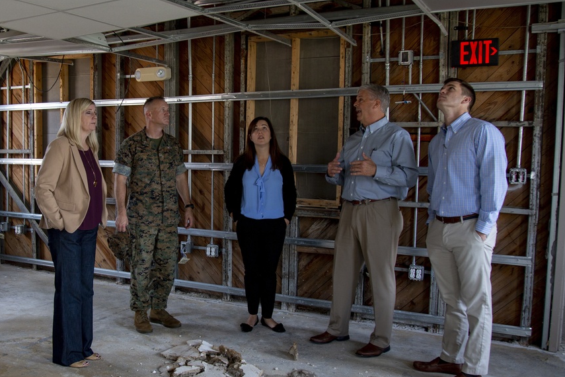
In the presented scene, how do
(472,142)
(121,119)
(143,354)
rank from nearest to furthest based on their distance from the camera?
(472,142) < (143,354) < (121,119)

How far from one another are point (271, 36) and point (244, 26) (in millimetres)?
402

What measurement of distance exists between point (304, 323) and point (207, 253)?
1.26 meters

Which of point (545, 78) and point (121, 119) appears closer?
point (545, 78)

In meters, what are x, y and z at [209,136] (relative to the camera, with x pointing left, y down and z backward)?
(0.73, -0.52, -5.25)

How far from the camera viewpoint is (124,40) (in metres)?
4.89

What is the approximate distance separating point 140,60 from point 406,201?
3.20 meters

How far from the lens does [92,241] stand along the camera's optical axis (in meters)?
3.45

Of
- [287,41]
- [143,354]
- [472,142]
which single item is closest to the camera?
[472,142]

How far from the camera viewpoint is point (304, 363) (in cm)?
357

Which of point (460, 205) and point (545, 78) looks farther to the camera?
point (545, 78)

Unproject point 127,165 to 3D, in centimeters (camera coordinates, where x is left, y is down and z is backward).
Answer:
(122, -19, -415)

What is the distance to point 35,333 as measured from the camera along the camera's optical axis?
4.12 m

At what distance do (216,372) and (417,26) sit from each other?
10.1 ft

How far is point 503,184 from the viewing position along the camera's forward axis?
3026 mm

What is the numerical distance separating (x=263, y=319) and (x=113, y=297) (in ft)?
5.65

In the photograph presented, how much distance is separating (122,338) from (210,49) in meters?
2.84

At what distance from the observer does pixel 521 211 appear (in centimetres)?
395

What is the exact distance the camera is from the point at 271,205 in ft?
13.4

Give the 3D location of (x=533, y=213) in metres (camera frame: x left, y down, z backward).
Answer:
(-1.88, 0.19, -3.91)

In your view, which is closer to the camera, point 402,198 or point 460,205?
point 460,205

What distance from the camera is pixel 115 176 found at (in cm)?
414

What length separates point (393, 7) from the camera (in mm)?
4096
